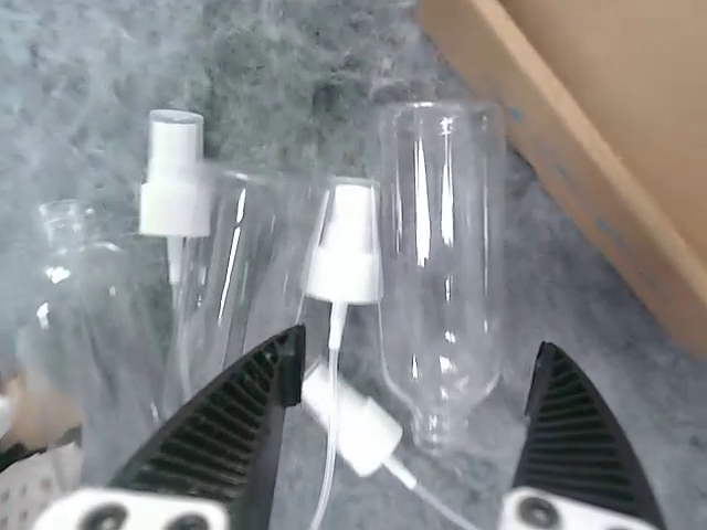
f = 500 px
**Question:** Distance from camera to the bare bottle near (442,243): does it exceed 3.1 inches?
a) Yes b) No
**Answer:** a

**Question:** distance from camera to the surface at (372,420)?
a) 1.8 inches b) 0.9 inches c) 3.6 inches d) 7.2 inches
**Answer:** d

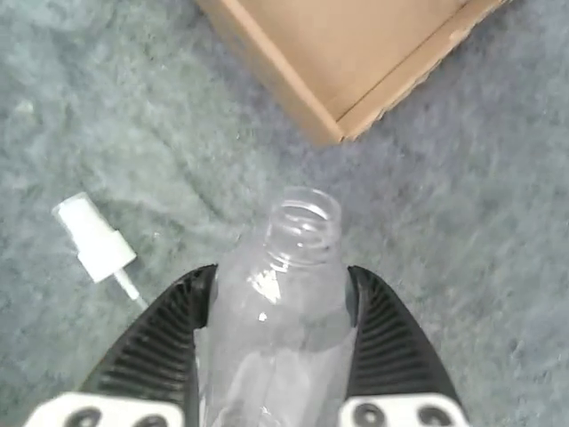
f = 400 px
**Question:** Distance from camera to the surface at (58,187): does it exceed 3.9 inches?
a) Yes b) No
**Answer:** a

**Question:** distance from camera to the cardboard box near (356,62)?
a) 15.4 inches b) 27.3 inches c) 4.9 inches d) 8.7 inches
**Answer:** d

